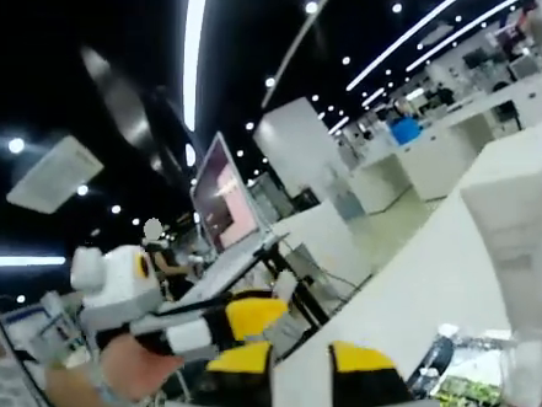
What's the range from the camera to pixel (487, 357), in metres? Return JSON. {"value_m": 0.15}
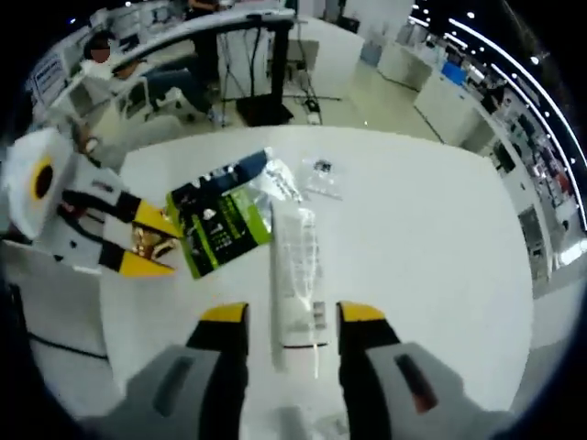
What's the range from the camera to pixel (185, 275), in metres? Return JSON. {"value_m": 0.17}
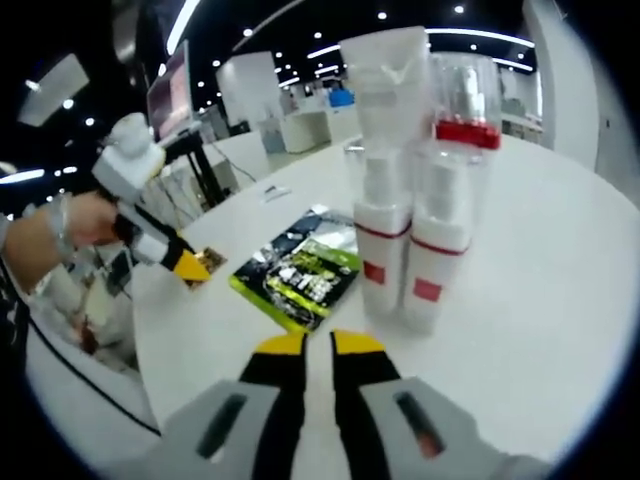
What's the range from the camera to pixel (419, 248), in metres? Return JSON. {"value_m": 0.09}
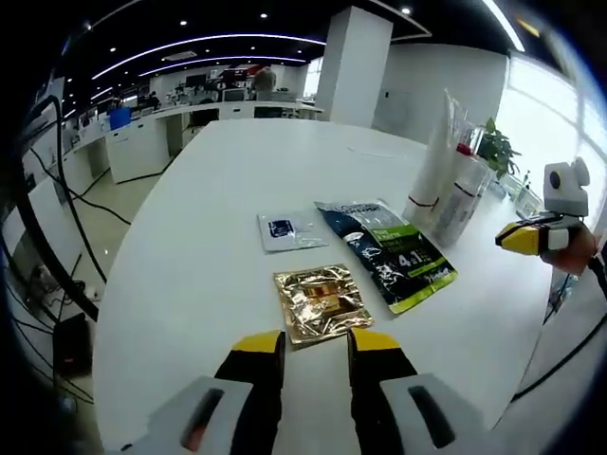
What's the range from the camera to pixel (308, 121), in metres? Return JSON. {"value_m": 0.85}
